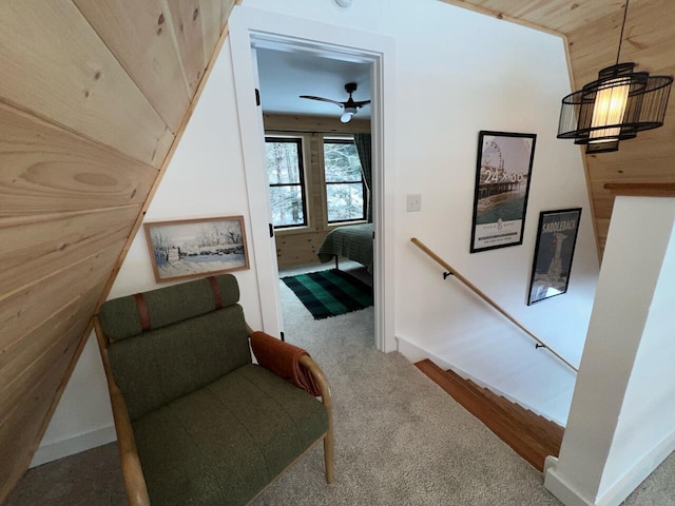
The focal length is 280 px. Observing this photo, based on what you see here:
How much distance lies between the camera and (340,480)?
125cm

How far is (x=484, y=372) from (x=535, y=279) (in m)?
0.99

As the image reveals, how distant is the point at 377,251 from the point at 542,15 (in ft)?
6.30

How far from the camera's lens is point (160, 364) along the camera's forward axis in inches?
47.3

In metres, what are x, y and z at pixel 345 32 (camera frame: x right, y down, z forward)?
(0.04, -1.19, 1.49)

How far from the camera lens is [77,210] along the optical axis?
653 mm

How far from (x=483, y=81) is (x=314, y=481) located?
2549mm

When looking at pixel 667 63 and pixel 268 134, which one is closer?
pixel 667 63

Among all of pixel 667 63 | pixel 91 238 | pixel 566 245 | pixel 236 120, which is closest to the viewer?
pixel 91 238

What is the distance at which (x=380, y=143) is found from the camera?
5.67 ft

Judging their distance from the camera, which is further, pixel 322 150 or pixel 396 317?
pixel 322 150

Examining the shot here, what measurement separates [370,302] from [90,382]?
236 centimetres

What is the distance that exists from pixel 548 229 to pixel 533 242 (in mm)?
200

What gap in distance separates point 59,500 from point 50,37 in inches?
74.1

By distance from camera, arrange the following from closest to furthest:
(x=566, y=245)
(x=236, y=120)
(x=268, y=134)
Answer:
(x=236, y=120), (x=566, y=245), (x=268, y=134)

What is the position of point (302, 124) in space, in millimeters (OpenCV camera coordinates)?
(-551, -1999, 4328)

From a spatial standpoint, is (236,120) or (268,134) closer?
(236,120)

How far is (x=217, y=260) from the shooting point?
59.7 inches

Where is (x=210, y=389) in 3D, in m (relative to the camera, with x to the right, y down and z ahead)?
(-0.57, 0.61, 1.24)

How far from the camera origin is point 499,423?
1534 mm

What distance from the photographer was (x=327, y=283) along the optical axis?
3.80 m

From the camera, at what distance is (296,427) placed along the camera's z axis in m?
1.05

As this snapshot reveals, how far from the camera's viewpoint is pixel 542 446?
143 centimetres
